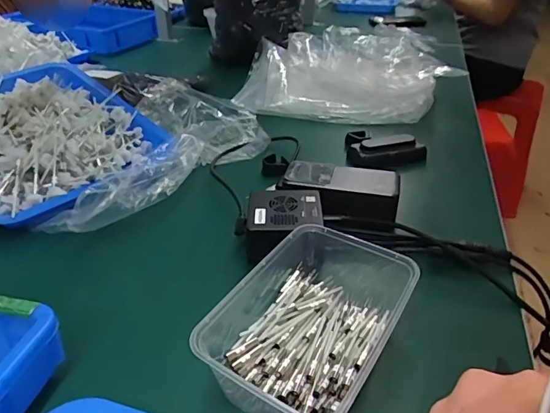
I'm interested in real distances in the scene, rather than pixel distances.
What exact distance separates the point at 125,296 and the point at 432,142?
518 millimetres

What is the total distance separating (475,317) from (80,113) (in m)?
0.547

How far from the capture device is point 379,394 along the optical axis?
0.341 meters

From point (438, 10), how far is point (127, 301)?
88.57 inches

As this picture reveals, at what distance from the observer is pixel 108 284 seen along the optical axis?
474 mm

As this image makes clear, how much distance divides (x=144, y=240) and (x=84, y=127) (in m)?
0.196

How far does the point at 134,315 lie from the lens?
481mm

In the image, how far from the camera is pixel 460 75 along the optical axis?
90.4 cm

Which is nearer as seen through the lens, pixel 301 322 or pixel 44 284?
pixel 301 322

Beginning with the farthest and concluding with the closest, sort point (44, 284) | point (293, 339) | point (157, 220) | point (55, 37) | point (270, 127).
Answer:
1. point (55, 37)
2. point (270, 127)
3. point (157, 220)
4. point (44, 284)
5. point (293, 339)

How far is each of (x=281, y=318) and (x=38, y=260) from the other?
27.9cm

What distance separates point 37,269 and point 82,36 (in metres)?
0.804

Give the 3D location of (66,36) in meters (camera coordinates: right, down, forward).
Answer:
(-0.488, -0.400, 1.047)

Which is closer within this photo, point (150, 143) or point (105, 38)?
point (150, 143)

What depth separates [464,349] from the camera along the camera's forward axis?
1.235 feet

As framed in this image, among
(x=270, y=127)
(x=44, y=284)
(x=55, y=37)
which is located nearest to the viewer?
(x=44, y=284)

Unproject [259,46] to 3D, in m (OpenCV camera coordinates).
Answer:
(-0.033, -0.338, 0.944)

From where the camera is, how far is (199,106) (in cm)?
68.9

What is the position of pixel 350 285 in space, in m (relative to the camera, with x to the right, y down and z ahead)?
(0.071, 0.073, 0.417)

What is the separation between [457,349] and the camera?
0.377 metres

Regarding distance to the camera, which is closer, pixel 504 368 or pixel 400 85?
pixel 504 368

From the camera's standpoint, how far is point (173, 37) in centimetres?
124.3

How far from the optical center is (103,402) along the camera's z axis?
11.58 inches
